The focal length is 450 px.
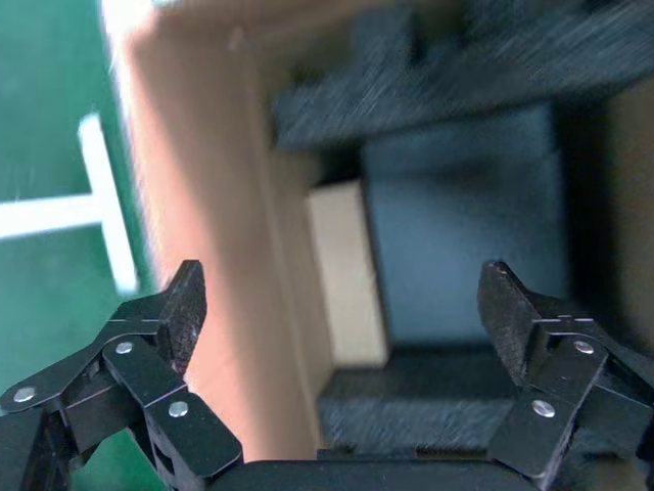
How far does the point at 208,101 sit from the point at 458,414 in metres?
0.313

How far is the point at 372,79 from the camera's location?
0.341 m

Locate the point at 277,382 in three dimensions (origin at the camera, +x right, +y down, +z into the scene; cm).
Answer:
(-4.1, 11.2, 36.3)

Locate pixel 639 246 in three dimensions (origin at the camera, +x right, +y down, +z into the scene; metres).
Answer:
(0.245, 0.000, 0.358)

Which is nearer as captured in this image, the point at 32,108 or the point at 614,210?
the point at 614,210

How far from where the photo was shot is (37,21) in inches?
18.04

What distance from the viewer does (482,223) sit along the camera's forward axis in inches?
16.79

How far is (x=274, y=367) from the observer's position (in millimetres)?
361

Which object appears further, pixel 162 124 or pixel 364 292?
pixel 364 292

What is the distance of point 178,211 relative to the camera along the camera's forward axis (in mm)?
259

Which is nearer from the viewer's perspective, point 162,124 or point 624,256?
point 162,124

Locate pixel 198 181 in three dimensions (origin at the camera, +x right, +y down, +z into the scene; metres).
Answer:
(-0.083, -0.041, 0.283)

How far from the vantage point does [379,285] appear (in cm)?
46.8

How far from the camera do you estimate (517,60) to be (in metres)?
0.306

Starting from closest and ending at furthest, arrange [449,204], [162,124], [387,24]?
1. [162,124]
2. [387,24]
3. [449,204]

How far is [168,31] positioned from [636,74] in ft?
0.965

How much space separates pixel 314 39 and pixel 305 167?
0.109 m

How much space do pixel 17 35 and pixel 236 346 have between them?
0.436 m

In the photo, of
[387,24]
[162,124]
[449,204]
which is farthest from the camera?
[449,204]

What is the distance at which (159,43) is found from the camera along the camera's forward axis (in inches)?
10.17

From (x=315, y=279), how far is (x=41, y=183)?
1.169 ft

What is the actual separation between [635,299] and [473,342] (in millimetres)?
141

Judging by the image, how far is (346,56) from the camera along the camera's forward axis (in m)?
0.364
